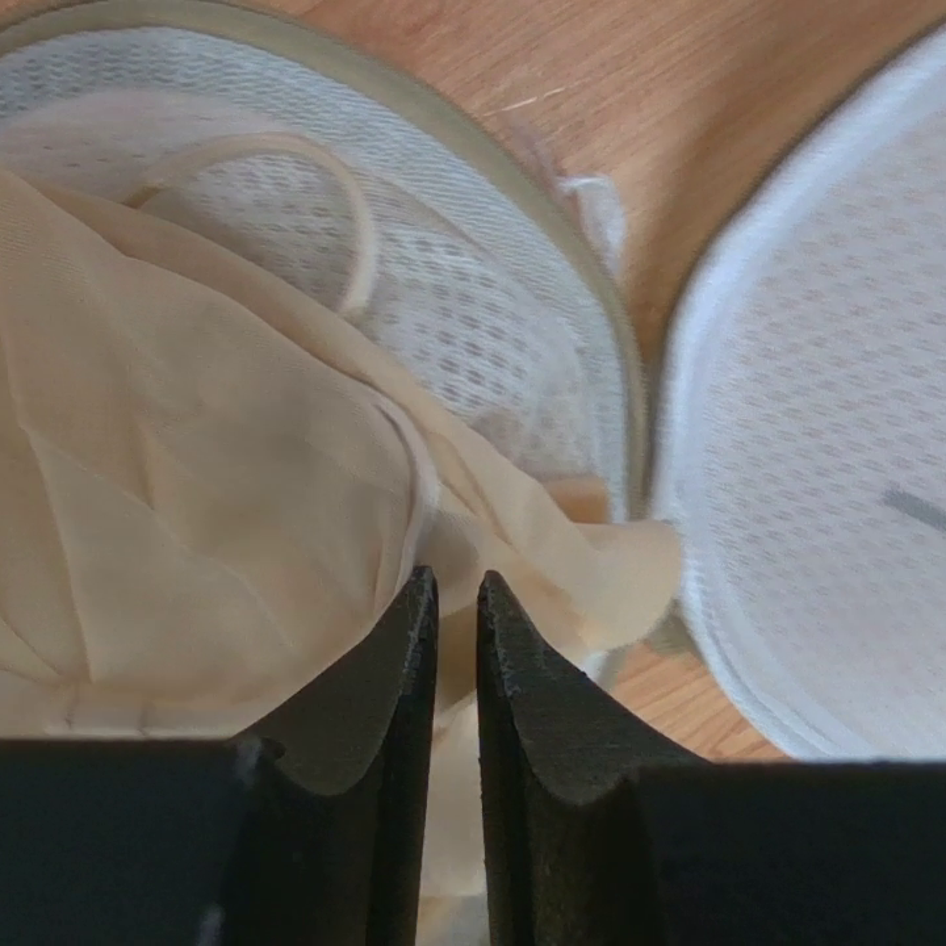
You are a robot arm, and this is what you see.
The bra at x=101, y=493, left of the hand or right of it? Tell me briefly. Looks like left.
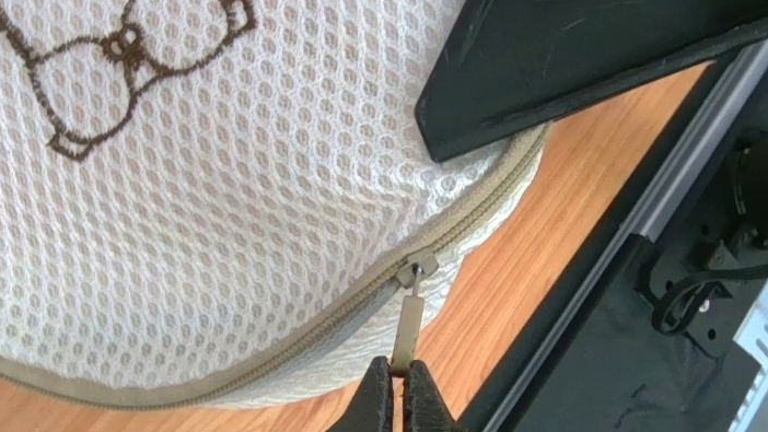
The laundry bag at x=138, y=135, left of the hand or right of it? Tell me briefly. Looks like left.
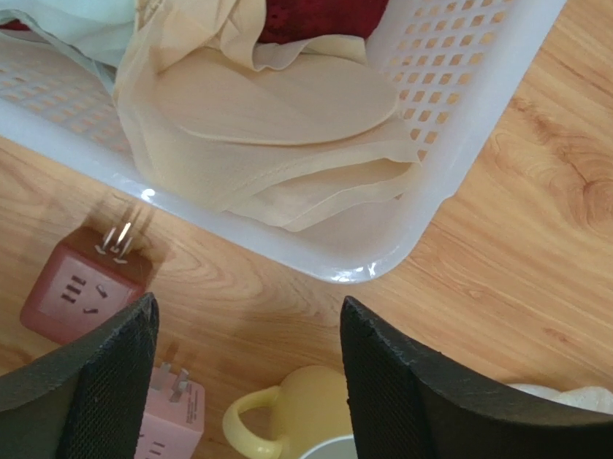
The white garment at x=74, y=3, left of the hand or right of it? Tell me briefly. Looks like left.
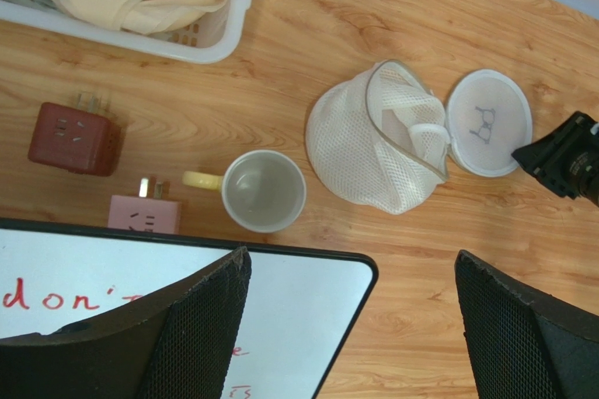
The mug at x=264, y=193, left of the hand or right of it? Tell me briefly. Looks like left.
